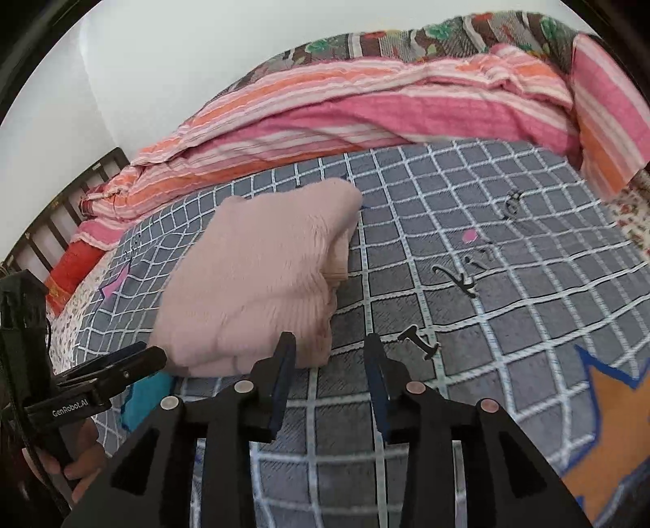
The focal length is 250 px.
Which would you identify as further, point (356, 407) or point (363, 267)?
point (363, 267)

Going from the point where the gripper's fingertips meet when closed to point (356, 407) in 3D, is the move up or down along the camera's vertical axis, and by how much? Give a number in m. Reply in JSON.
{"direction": "down", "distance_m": 0.045}

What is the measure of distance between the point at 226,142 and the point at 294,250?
40.1 cm

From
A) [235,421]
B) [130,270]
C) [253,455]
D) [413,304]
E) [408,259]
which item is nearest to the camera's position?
[235,421]

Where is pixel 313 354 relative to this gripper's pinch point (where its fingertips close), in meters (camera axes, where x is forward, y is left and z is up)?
(0.031, 0.012, -0.015)

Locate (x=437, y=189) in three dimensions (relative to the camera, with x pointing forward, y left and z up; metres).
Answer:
(0.290, -0.139, 0.114)

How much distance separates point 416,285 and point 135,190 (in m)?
0.820

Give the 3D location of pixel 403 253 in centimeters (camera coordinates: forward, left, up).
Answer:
(22.9, -6.9, 2.2)

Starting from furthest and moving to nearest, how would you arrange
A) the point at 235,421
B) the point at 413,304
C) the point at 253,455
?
the point at 413,304 > the point at 253,455 > the point at 235,421

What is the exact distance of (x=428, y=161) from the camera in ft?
1.042

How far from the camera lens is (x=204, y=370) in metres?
0.172

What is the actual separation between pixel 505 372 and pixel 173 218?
592 mm

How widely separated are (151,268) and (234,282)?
1.034 ft

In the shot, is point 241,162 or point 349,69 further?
point 241,162

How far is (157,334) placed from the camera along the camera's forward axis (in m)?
0.177

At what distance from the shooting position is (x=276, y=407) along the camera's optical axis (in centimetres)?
7.4

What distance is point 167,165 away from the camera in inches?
19.71

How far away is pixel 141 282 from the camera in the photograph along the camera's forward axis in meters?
0.356

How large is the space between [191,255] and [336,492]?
10.38 inches

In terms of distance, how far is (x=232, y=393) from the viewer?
7.2cm

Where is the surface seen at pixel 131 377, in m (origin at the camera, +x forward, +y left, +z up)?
(0.124, 0.139, -0.071)

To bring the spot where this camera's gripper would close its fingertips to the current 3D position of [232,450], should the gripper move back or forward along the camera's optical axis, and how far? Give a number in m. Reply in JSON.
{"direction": "back", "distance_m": 0.079}

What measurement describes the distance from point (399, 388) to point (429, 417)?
17 mm

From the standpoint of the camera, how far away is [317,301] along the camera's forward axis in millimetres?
156

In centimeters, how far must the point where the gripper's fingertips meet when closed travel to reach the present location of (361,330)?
5.5

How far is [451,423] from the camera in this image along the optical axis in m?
0.062

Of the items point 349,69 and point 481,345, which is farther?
point 349,69
